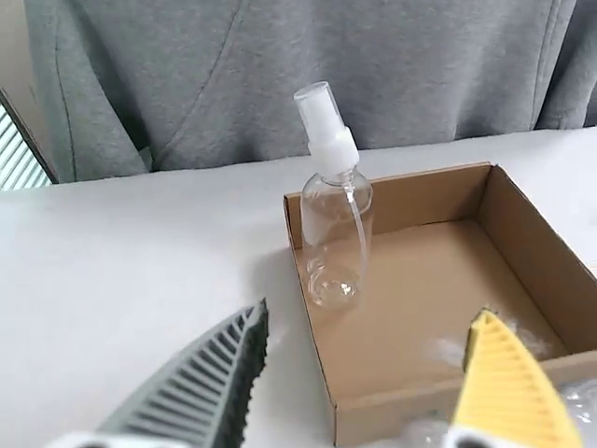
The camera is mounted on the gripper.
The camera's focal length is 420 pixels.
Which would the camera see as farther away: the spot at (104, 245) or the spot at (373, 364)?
The spot at (104, 245).
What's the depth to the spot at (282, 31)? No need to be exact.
35 centimetres.
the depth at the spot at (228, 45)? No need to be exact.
36 centimetres.
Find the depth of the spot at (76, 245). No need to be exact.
38 centimetres.
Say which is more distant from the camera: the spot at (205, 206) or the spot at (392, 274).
The spot at (205, 206).
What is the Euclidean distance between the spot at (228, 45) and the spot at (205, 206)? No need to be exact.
14 centimetres.
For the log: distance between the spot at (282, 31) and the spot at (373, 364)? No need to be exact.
27 centimetres.
